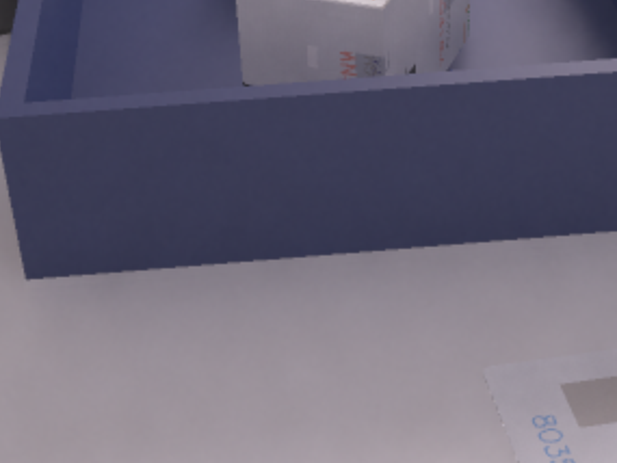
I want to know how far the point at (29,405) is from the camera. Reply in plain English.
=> The point at (29,405) sits 51.2 cm from the camera.
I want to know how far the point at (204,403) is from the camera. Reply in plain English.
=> The point at (204,403) sits 50.8 cm from the camera.
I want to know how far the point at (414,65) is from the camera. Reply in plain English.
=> The point at (414,65) sits 64.0 cm from the camera.
